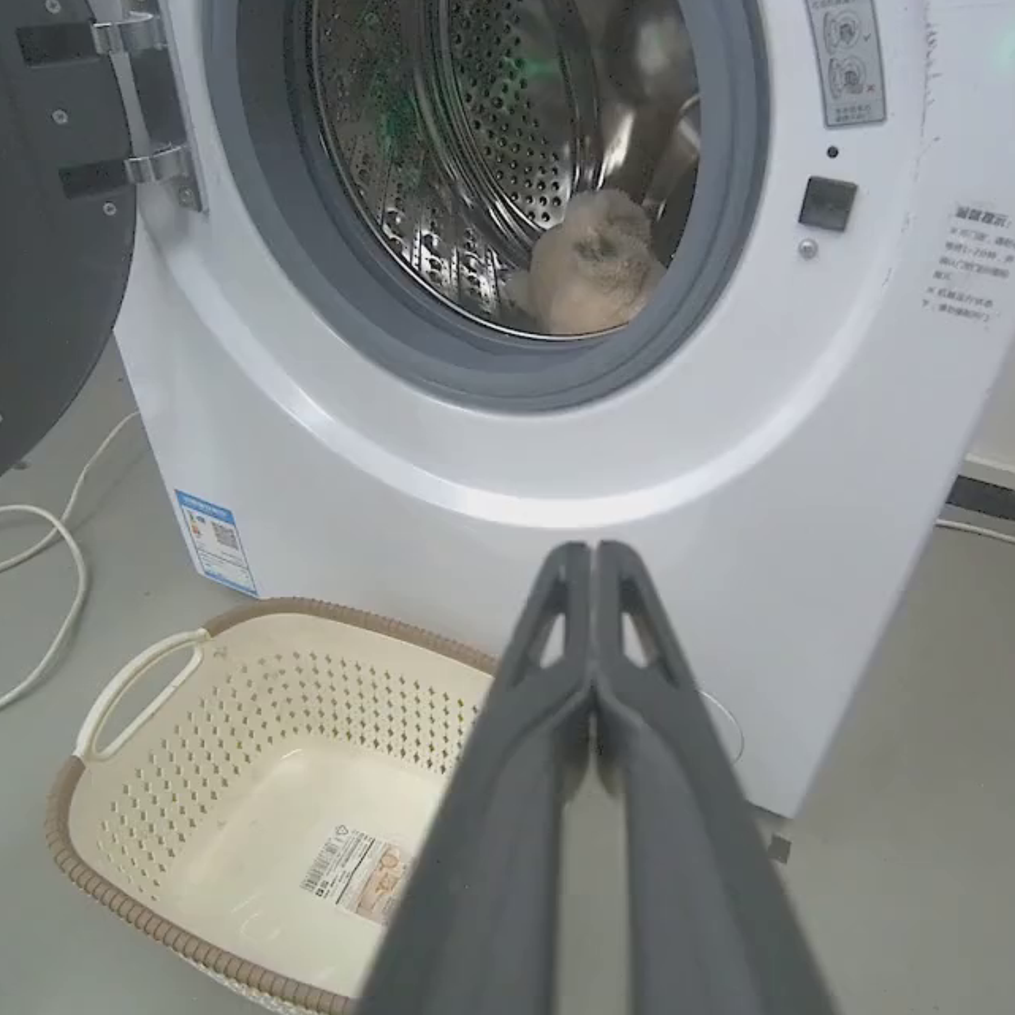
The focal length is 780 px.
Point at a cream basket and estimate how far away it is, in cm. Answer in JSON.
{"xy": [236, 822], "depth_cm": 61.3}
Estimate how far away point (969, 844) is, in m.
0.638
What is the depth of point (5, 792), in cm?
62.5
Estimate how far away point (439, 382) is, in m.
0.525
